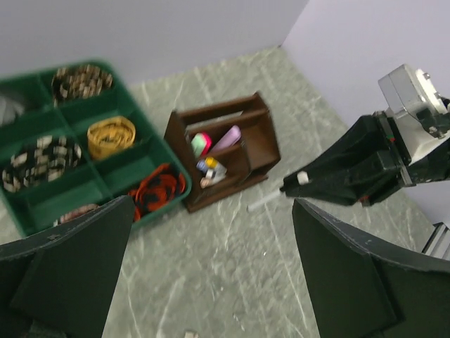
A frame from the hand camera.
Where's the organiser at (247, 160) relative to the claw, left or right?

Right.

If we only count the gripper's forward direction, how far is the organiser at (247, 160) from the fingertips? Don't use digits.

Ten inches.

